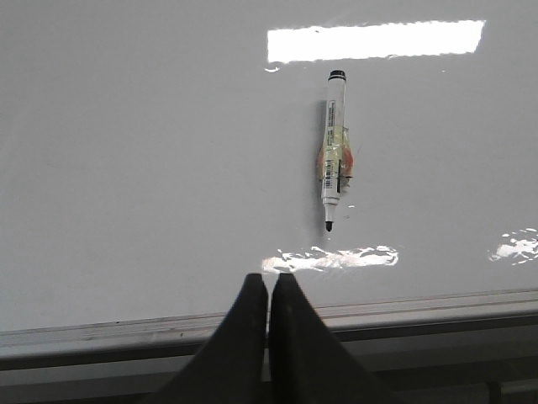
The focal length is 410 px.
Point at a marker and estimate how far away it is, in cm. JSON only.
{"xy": [333, 138], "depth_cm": 33.6}
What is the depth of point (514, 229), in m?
0.355
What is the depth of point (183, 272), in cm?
32.5
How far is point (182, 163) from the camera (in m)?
0.347
